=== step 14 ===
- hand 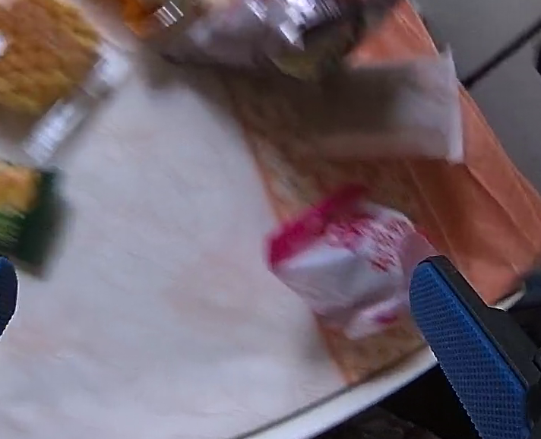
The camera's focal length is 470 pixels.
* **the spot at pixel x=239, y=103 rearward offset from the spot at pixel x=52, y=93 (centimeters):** 5.2
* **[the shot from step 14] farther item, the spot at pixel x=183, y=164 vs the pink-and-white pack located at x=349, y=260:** spot at pixel x=183, y=164
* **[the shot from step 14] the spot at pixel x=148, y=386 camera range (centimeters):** 21.9
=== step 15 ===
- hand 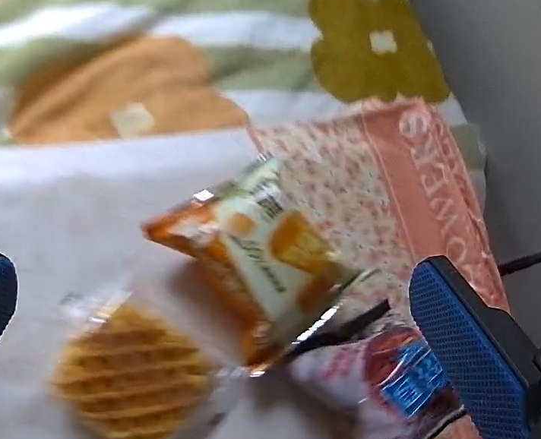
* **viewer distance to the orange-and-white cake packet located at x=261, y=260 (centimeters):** 27.3
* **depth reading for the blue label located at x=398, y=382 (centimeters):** 24.9
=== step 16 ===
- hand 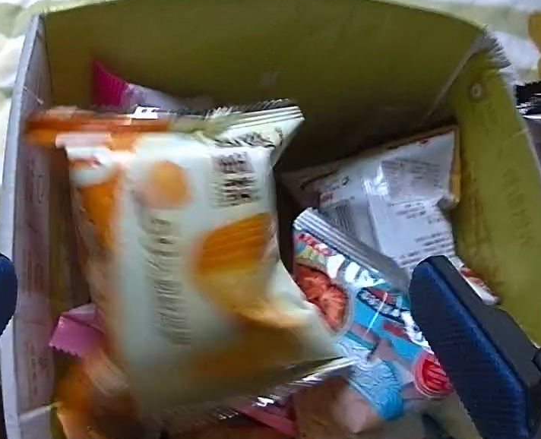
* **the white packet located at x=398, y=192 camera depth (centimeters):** 24.5
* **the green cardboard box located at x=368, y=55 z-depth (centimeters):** 25.3
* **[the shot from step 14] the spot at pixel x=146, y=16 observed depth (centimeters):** 26.3
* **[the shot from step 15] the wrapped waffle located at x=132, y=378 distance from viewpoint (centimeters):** 25.1
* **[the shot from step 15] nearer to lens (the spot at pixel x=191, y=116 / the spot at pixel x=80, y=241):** spot at pixel x=80, y=241
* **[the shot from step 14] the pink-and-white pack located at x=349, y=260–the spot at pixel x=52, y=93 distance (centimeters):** 18.7
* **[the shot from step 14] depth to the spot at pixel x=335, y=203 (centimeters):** 25.3
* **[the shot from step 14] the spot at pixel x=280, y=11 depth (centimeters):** 22.7
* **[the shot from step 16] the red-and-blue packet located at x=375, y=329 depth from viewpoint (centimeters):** 18.0
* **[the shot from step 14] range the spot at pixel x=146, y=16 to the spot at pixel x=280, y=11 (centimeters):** 9.2
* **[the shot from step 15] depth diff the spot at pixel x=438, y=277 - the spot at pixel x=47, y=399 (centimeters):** -14.3
